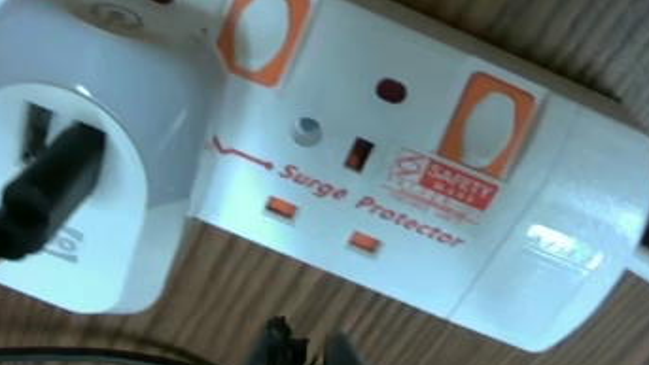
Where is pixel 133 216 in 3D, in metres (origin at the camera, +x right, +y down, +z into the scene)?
(-0.036, 0.006, 0.116)

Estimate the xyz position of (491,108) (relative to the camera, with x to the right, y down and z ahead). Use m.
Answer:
(0.037, -0.017, 0.137)

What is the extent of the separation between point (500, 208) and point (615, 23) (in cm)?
5.3

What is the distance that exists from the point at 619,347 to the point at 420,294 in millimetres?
78

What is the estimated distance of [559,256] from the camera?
150mm

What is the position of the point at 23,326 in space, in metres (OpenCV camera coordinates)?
(-0.106, 0.051, 0.219)

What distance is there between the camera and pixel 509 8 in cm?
14.7

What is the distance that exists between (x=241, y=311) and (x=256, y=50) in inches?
3.96

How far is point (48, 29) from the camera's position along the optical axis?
10.6 centimetres

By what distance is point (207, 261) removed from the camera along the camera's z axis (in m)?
0.196

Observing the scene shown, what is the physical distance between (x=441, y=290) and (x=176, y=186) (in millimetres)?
77

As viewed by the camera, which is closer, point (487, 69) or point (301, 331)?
point (487, 69)

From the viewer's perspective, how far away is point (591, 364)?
20.0 centimetres

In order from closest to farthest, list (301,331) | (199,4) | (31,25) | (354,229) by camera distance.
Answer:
(31,25) < (199,4) < (354,229) < (301,331)

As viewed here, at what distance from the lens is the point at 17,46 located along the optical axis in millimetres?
107

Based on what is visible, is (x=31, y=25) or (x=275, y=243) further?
(x=275, y=243)

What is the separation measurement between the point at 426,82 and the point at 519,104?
0.021 m

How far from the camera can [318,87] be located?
137 mm

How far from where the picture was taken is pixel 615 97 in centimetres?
15.5

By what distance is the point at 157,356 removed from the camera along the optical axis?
0.715ft

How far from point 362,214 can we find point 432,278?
2.6cm

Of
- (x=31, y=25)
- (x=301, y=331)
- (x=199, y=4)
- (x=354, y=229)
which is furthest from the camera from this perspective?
(x=301, y=331)

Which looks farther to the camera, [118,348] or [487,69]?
[118,348]
